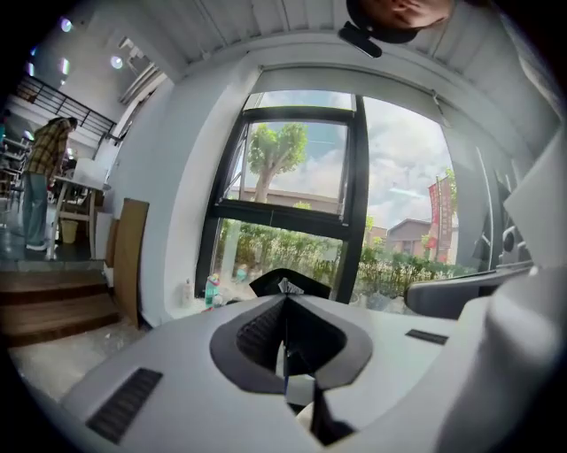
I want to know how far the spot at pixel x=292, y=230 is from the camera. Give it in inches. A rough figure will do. About 29 in.
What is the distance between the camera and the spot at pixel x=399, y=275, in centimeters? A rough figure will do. 70 cm, roughly.
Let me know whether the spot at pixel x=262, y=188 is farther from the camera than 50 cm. yes
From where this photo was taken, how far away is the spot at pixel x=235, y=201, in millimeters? The spot at pixel x=235, y=201 sits about 818 mm away.
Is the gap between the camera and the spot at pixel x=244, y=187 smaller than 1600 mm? yes
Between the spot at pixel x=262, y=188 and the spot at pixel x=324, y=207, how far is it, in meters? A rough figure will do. 0.43 m or so.
